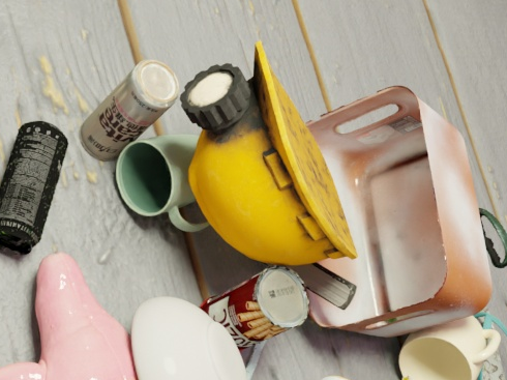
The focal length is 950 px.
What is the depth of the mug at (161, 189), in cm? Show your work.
Opposite edges: (183, 134), (184, 232)
Real size ≈ 10.8 cm
Size in the image = sqrt((184 - 183)^2 + (232 - 134)^2) = 98 px
Distance from the camera = focal length * real size / size in the image = 950 * 10.8 / 98 = 104.7 cm
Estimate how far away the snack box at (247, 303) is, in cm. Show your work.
Opposite edges: (218, 323), (301, 279)
Real size ≈ 10.2 cm
Size in the image = sqrt((301 - 218)^2 + (323 - 279)^2) = 94 px
Distance from the camera = focal length * real size / size in the image = 950 * 10.2 / 94 = 103.1 cm
